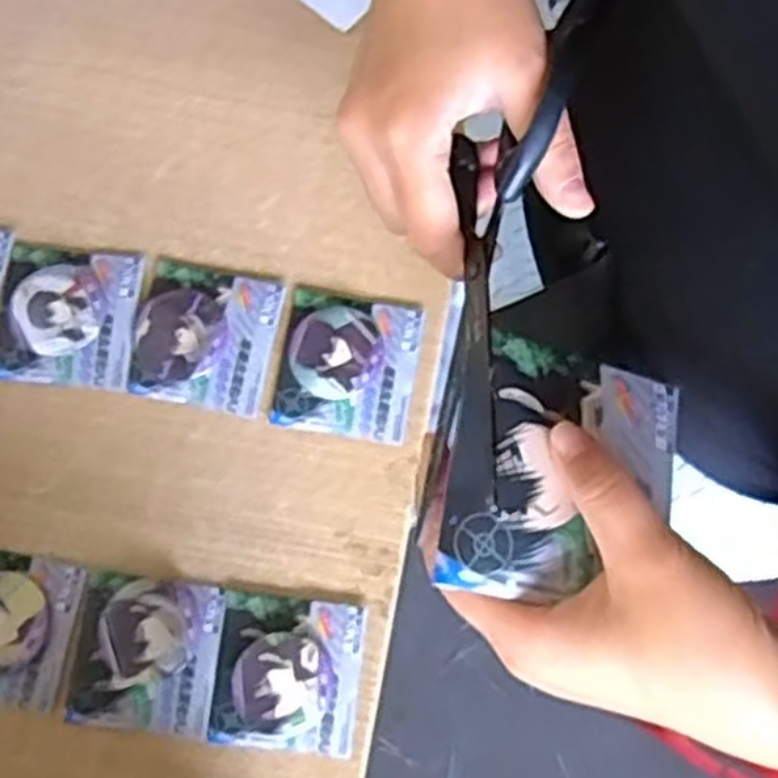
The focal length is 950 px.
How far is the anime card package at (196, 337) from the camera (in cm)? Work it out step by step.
Edge pixels: (134, 319), (275, 347)
True size ≈ 8.7 cm
Size in the image = sqrt((275 - 134)^2 + (347 - 319)^2) = 144 px
Depth = focal length * true size / size in the image = 950 * 8.7 / 144 = 57.4 cm
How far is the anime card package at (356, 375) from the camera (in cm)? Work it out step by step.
Edge pixels: (358, 298), (337, 435)
True size ≈ 8.4 cm
Size in the image = sqrt((358 - 337)^2 + (435 - 298)^2) = 139 px
Depth = focal length * true size / size in the image = 950 * 8.4 / 139 = 57.4 cm
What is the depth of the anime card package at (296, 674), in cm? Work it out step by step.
Edge pixels: (296, 596), (279, 749)
True size ≈ 8.8 cm
Size in the image = sqrt((296 - 279)^2 + (749 - 596)^2) = 154 px
Depth = focal length * true size / size in the image = 950 * 8.8 / 154 = 54.3 cm
